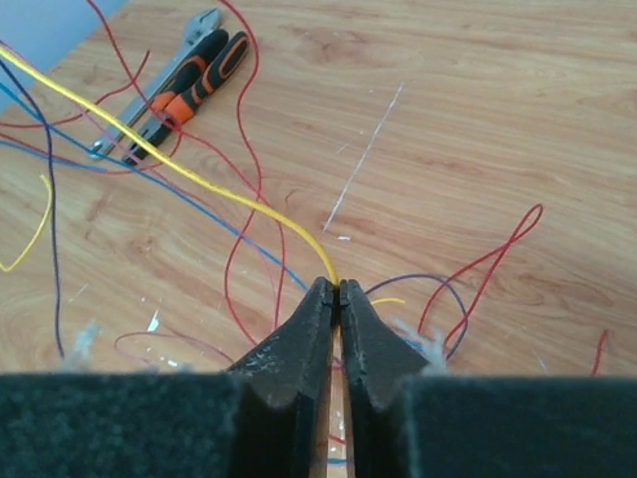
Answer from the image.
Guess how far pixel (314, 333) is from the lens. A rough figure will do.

10 centimeters.

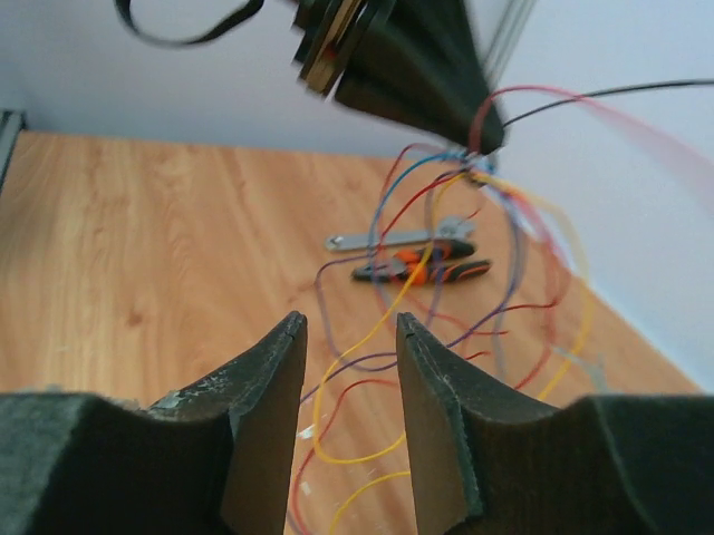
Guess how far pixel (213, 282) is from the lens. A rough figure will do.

43 centimeters.

